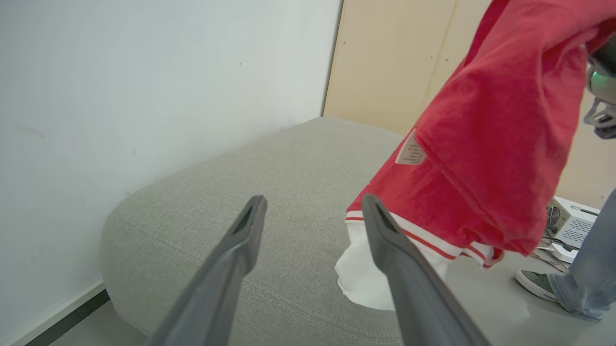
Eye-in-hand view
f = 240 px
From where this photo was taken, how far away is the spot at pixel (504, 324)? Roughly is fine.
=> Close to 65 centimetres.
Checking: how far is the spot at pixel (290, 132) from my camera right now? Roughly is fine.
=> The camera is 78 centimetres from the spot at pixel (290, 132).
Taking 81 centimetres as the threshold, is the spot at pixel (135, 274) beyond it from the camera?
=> No.
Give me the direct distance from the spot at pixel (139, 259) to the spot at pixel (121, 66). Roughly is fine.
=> It comes to 38 centimetres.
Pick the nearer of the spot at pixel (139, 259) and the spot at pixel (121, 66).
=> It looks like the spot at pixel (139, 259) is nearer.
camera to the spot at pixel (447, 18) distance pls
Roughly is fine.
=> About 103 centimetres from the camera.
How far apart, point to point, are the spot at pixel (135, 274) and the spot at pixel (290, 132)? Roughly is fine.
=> Best guess: 57 centimetres.
